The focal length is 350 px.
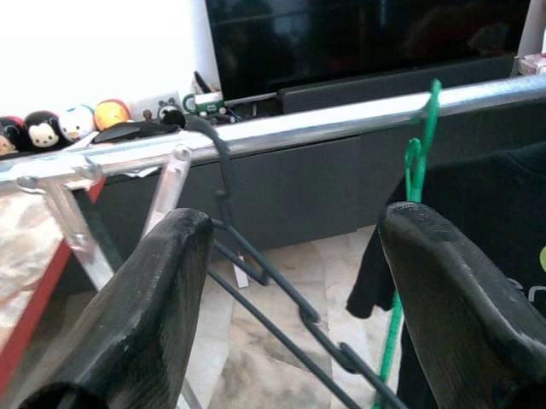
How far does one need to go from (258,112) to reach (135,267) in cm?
107.5

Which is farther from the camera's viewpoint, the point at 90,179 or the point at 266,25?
the point at 266,25

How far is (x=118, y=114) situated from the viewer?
1.069 metres

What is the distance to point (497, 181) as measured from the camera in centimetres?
38.2

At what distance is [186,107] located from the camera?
116.7 centimetres

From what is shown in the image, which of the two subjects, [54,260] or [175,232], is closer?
[175,232]

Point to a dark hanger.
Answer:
[256,275]

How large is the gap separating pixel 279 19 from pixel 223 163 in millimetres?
880

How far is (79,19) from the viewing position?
39.09 inches

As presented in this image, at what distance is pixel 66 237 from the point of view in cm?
28.5

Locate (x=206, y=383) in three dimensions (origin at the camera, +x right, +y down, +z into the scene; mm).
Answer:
(-197, 503, 972)

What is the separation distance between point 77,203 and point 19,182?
4.3cm

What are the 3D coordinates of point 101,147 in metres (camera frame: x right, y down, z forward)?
(-0.133, -0.043, 0.263)

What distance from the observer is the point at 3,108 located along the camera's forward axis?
1068 millimetres

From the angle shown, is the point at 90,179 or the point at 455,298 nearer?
the point at 455,298

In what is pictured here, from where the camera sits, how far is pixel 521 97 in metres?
0.281

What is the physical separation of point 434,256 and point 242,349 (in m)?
1.074

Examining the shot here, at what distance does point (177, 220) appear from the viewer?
8.7 cm
